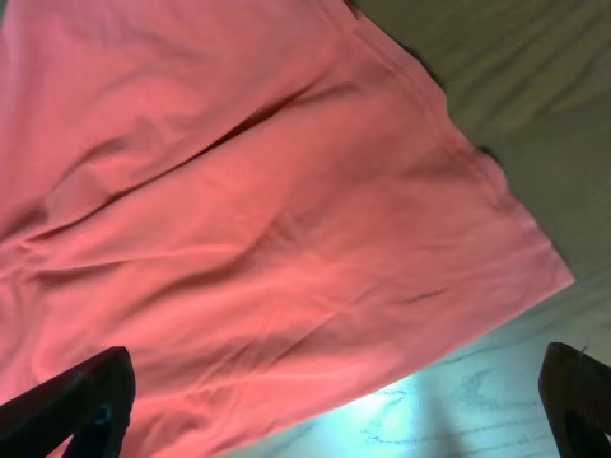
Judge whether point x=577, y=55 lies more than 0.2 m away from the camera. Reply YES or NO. YES
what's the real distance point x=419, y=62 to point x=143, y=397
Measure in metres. 0.375 m
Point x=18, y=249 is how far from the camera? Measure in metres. 0.385 m
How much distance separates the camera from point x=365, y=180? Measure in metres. 0.318 m
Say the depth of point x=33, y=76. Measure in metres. 0.346 m
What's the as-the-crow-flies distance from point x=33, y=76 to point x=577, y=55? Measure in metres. 0.416 m
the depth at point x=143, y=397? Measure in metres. 0.393 m
